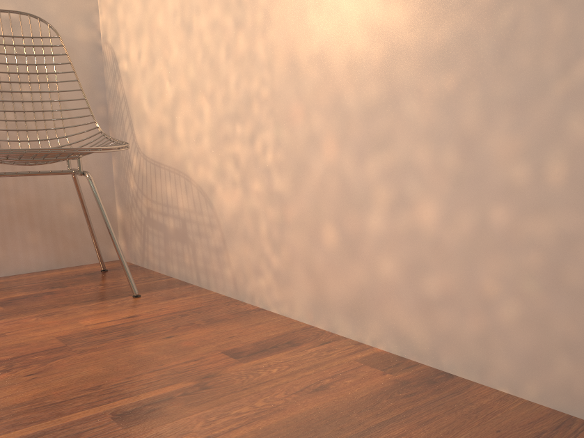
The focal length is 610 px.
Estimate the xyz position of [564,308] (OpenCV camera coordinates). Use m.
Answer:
(0.48, 0.16, 1.07)

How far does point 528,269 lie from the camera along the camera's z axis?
1.12 meters

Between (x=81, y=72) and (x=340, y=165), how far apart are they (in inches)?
52.7

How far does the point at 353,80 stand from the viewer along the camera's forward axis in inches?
56.2

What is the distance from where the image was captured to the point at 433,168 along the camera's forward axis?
127cm

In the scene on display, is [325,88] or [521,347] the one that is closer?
[521,347]

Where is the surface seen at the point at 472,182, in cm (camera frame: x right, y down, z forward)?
(35, -7, 120)

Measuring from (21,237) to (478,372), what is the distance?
69.4 inches

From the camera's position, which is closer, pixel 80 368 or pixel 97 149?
pixel 80 368

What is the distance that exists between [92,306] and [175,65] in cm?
80

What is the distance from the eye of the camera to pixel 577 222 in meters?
1.04

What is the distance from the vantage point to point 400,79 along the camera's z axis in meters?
1.32

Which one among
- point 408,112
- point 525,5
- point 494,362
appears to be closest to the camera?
point 525,5

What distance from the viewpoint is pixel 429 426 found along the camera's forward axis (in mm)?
1037

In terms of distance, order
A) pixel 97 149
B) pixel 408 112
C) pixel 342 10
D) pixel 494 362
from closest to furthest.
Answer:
pixel 494 362
pixel 408 112
pixel 342 10
pixel 97 149

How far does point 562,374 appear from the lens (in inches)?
42.5

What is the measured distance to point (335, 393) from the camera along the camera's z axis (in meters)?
1.19

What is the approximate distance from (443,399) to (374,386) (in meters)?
0.14

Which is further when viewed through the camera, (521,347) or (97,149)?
(97,149)

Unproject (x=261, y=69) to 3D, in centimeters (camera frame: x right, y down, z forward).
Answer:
(-8, -39, 168)

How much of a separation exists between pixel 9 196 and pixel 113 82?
1.86 feet

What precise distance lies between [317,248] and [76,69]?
133 centimetres

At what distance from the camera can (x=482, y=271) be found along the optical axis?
1.20 metres
